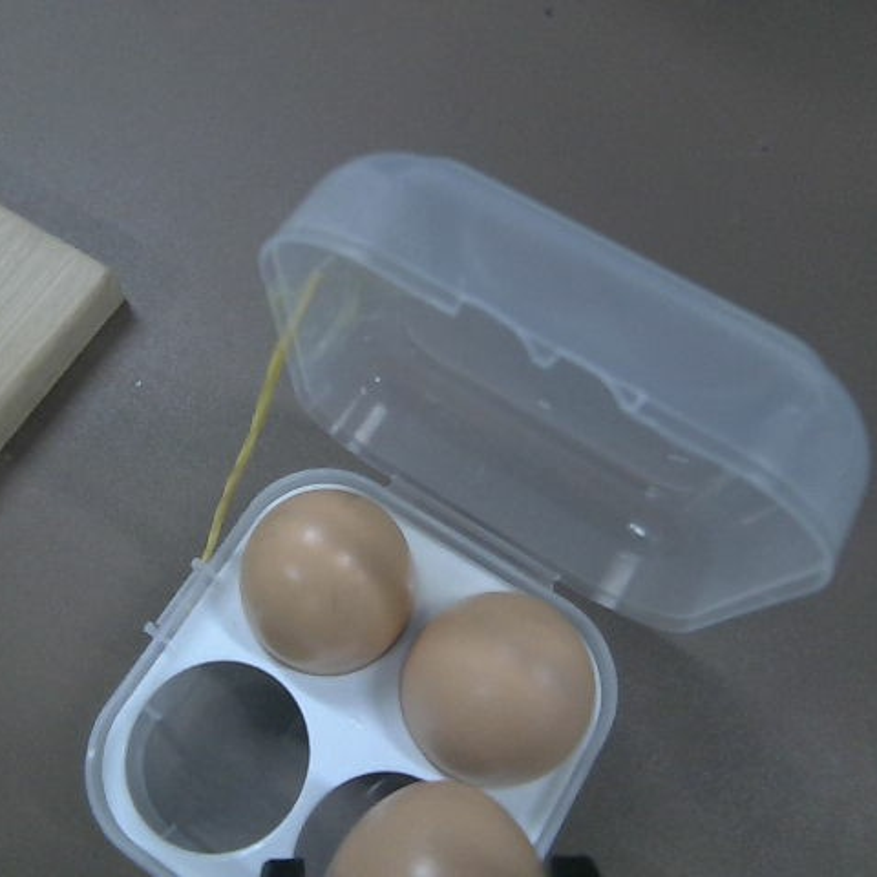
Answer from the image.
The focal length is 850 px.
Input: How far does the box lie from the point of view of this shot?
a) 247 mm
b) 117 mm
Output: b
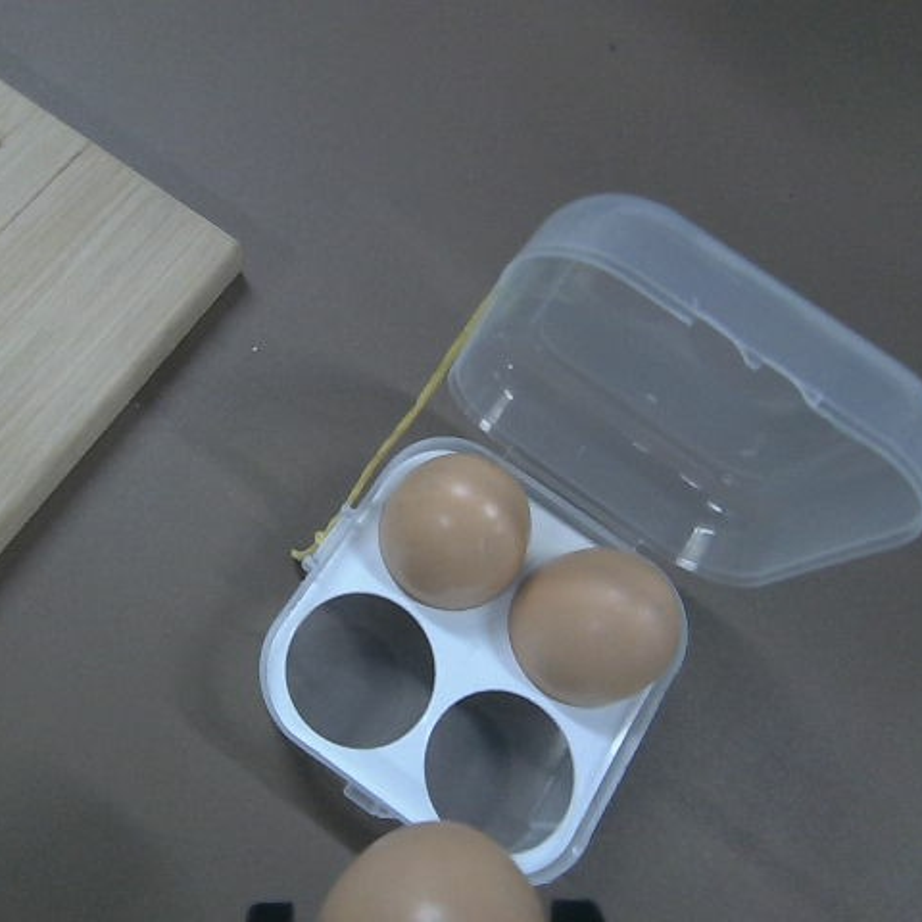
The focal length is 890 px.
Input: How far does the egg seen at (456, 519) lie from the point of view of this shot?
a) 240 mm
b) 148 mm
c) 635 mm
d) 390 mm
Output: a
